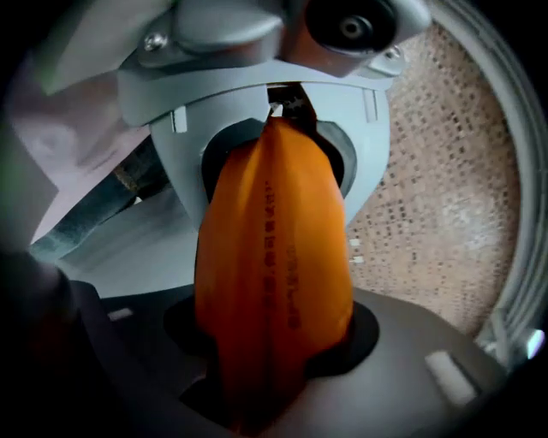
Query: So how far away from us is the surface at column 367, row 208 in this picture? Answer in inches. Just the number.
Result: 45.4
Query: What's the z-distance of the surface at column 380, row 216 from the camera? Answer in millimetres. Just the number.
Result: 1079
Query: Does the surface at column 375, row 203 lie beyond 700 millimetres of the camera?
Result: Yes
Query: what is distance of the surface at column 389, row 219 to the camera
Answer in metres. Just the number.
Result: 1.021
